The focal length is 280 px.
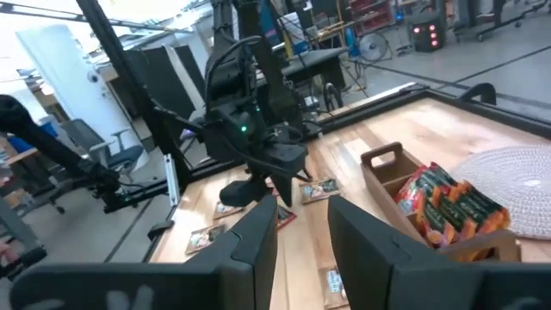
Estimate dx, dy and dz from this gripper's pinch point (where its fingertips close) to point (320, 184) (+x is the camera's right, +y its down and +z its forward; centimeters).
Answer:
(7.7, 3.6, 44.4)

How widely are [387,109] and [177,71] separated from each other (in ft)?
13.022

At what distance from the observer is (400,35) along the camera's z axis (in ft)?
16.169

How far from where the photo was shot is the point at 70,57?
11.192 ft

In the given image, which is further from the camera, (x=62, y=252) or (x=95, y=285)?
(x=62, y=252)

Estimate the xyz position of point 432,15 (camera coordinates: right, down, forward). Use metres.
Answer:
(2.417, -2.186, 4.290)

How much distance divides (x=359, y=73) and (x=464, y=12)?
181.1cm

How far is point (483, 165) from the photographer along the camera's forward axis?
42.5cm

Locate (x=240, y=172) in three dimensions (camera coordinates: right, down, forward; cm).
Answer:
(-9.7, 4.2, 76.5)

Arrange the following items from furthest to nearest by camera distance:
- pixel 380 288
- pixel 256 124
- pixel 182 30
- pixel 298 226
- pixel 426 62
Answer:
pixel 182 30, pixel 426 62, pixel 298 226, pixel 256 124, pixel 380 288

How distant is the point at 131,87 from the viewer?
0.711 metres

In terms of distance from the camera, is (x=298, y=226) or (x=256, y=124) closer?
(x=256, y=124)

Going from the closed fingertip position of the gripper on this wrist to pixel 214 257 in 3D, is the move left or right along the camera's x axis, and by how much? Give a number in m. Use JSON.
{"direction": "left", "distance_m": 0.024}

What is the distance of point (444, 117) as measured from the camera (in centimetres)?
62.2

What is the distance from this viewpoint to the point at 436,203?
314 mm

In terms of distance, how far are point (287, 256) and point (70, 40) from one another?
4.274m

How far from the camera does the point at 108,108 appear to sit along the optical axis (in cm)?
365.0

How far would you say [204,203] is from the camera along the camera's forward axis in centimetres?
67.5

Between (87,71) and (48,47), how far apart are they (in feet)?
1.410

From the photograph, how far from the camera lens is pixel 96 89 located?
3.581 m

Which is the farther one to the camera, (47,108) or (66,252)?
(47,108)

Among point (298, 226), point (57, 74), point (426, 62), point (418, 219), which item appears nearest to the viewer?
point (418, 219)

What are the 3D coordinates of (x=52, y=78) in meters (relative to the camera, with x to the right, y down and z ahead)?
(-2.641, -0.924, 3.263)

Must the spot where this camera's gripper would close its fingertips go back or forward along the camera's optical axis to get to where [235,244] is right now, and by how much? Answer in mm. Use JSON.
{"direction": "back", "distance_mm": 42}

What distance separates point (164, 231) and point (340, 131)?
1.677 feet

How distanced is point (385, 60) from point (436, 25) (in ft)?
3.069

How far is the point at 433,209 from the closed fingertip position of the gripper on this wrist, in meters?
0.244
